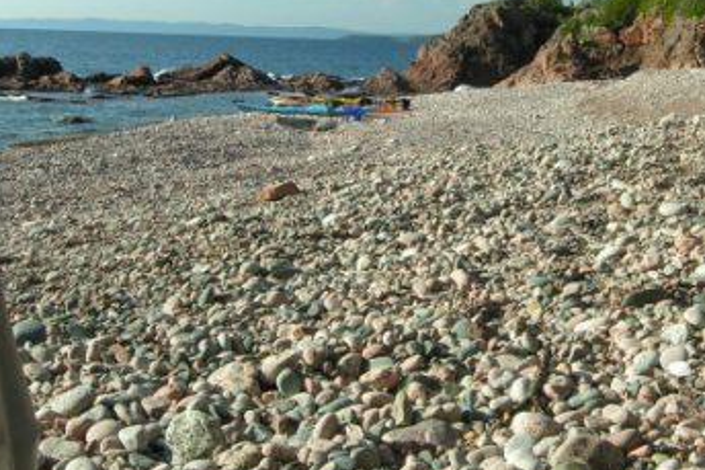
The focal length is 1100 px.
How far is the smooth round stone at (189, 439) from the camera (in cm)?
449.2
